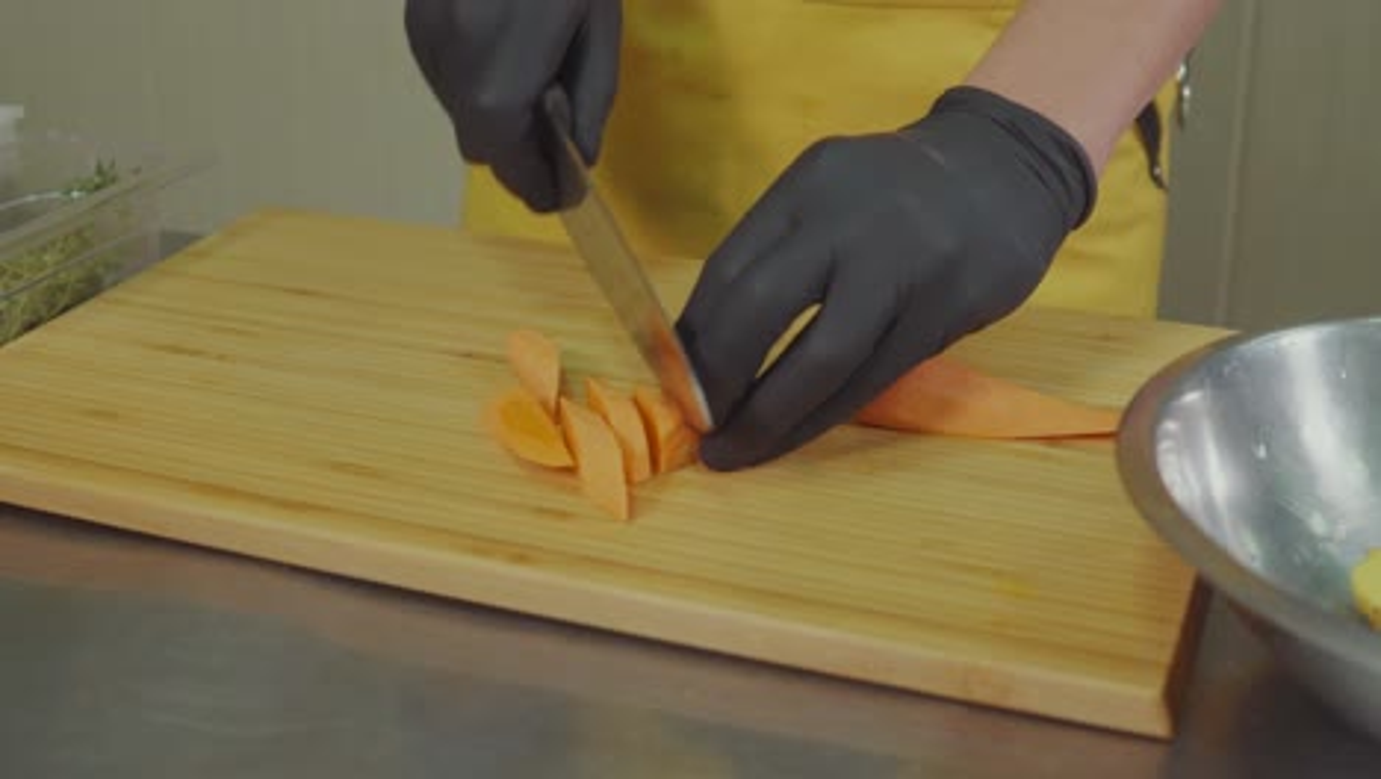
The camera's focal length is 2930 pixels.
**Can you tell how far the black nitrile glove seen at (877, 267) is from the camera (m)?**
About 1.22 metres.

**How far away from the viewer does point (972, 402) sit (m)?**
Approximately 1.27 metres.

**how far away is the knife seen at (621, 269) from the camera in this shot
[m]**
1.21 metres.

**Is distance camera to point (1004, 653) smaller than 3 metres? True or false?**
true

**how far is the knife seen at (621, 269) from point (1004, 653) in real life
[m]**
Roughly 0.24 metres in a straight line.

